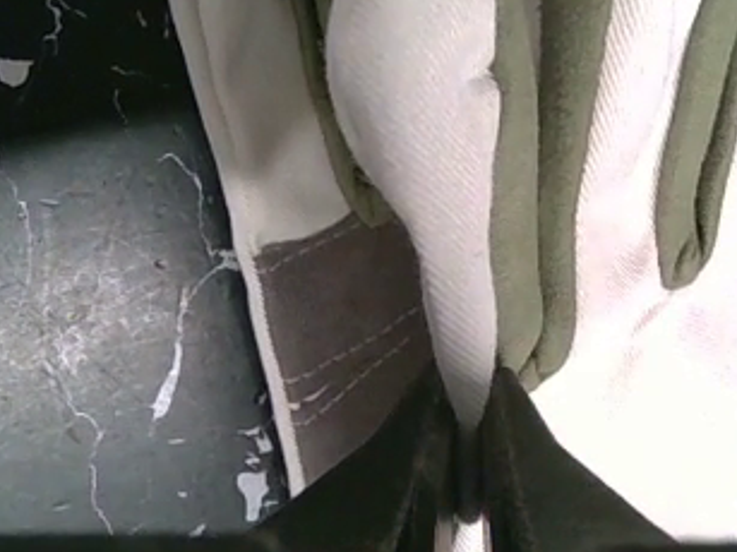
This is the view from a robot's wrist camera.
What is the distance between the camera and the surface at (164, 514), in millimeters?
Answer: 222 millimeters
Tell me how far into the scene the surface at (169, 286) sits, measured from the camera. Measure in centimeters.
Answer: 20.2 centimeters
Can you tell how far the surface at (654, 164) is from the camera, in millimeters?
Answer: 139 millimeters
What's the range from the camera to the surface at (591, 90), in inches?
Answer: 4.8 inches
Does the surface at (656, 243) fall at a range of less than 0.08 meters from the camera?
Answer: no
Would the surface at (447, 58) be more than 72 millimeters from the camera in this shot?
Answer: yes
